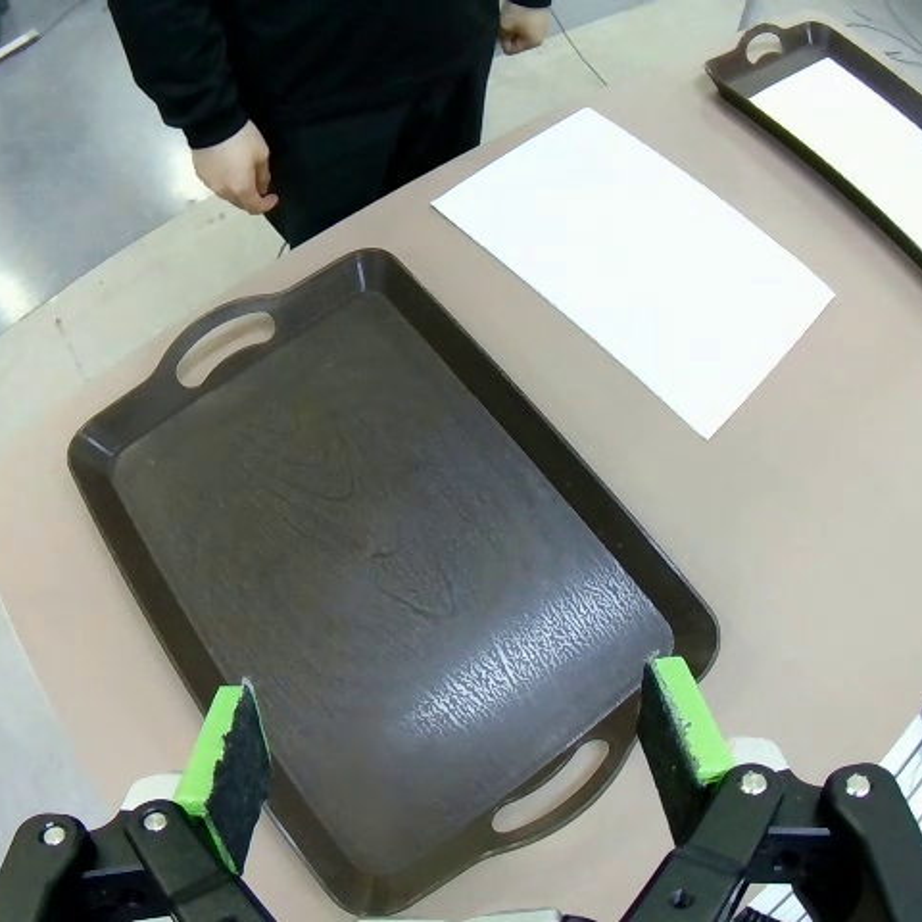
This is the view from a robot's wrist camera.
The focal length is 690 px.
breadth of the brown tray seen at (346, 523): 0.290 m.
